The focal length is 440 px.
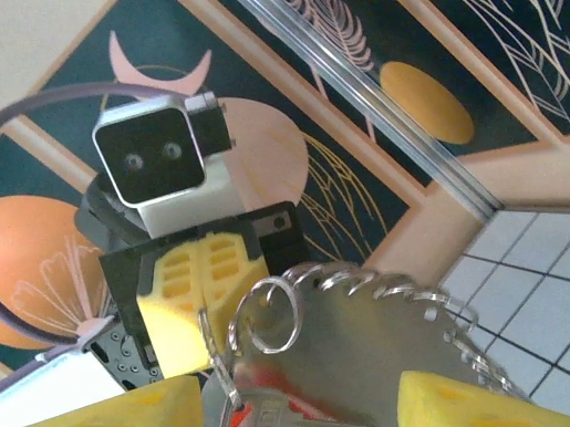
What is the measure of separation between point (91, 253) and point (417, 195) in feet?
1.919

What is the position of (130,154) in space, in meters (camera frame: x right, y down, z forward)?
(-0.069, -0.026, 0.197)

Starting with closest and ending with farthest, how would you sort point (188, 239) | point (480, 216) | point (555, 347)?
point (188, 239) < point (555, 347) < point (480, 216)

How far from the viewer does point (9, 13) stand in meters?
0.708

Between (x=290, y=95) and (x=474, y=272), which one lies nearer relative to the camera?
(x=474, y=272)

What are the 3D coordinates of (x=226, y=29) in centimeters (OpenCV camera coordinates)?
(-9.9, -31.2, 75.6)

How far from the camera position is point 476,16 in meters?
0.460

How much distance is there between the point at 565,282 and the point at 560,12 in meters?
0.302

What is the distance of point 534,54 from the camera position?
446mm

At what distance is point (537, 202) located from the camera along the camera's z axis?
69.1cm

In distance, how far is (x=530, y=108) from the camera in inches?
20.41

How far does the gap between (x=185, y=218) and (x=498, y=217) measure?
665 millimetres

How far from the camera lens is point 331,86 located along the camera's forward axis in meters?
0.780

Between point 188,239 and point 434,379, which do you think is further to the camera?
point 188,239

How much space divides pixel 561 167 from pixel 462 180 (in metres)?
0.225

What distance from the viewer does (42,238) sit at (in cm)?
72.7

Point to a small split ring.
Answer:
(269, 313)

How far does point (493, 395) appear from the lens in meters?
0.075
